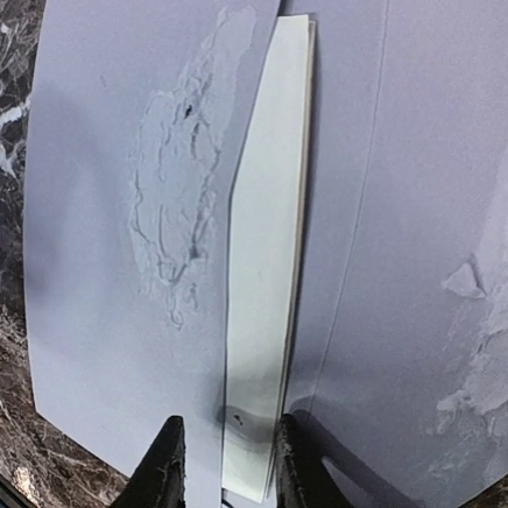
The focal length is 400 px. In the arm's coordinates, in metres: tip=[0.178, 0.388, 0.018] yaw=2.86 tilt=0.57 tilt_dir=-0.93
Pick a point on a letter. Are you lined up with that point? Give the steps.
Letter: pixel (263, 263)
Spot straight below the gripper: (242, 418)
Error right in the picture ≈ 0.005 m
Error up in the picture ≈ 0.043 m
Picture right, in the arm's axes = (cos(yaw), sin(yaw)) = (cos(2.86), sin(2.86)) = (-0.961, 0.278)
Picture up, in the arm's axes = (-sin(yaw), cos(yaw)) = (-0.278, -0.961)
Move = error right × picture right + error up × picture up = 0.005 × (-0.961, 0.278) + 0.043 × (-0.278, -0.961) = (-0.017, -0.040) m
Target = tip + move = (0.178, 0.388) + (-0.017, -0.040) = (0.161, 0.348) m
Distance to move = √((-0.017)² + (-0.040)²) = 0.043 m
Lined up (within 0.02 m)? 0.043 ≥ 0.02, so no
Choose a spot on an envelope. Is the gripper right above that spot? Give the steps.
Envelope: pixel (99, 124)
Spot straight below the gripper: (242, 418)
Error right in the picture ≈ -0.046 m
Error up in the picture ≈ 0.080 m
Picture right, in the arm's axes = (cos(yaw), sin(yaw)) = (cos(2.86), sin(2.86)) = (-0.961, 0.278)
Picture up, in the arm's axes = (-sin(yaw), cos(yaw)) = (-0.278, -0.961)
Move = error right × picture right + error up × picture up = -0.046 × (-0.961, 0.278) + 0.080 × (-0.278, -0.961) = (0.022, -0.090) m
Target = tip + move = (0.178, 0.388) + (0.022, -0.090) = (0.200, 0.298) m
Distance to move = √(0.022² + (-0.090)²) = 0.093 m
Lined up (within 0.02 m)? 0.093 ≥ 0.02, so no
